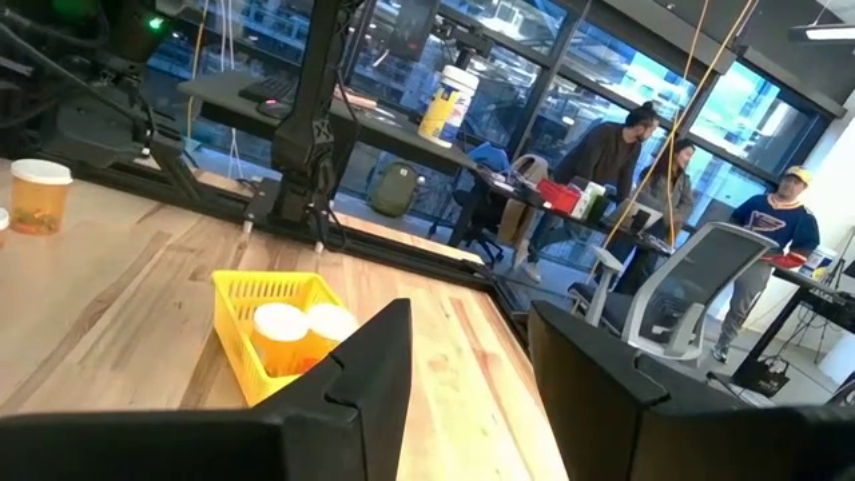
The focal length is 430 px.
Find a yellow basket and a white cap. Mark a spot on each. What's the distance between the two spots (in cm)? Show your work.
Yellow basket: pixel (247, 289), depth ≈ 42.7 cm
White cap: pixel (281, 319), depth ≈ 35.8 cm
Offset across the image ≈ 6.1 cm
Depth offset = 42.7 - 35.8 = 6.9 cm
Straight-line distance = √(offset across the image² + depth offset²) = √(6.1² + 6.9²) = 9.2 cm
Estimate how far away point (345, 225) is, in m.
0.80
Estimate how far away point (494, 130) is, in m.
3.63
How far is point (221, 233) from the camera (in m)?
0.59
